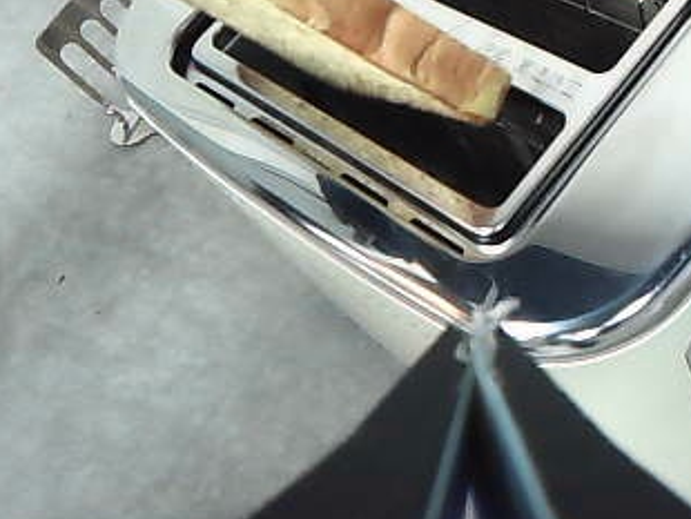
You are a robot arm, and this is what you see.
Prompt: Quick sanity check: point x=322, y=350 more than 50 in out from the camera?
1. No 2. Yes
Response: 1

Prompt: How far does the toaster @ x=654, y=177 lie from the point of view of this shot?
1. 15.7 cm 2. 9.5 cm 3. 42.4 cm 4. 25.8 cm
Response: 4

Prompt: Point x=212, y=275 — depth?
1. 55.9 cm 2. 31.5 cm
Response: 1

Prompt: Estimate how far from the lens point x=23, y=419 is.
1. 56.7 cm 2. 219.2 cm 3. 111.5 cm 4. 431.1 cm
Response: 1

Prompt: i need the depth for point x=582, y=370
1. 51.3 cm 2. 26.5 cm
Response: 2

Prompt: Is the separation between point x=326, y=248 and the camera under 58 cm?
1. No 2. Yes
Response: 2

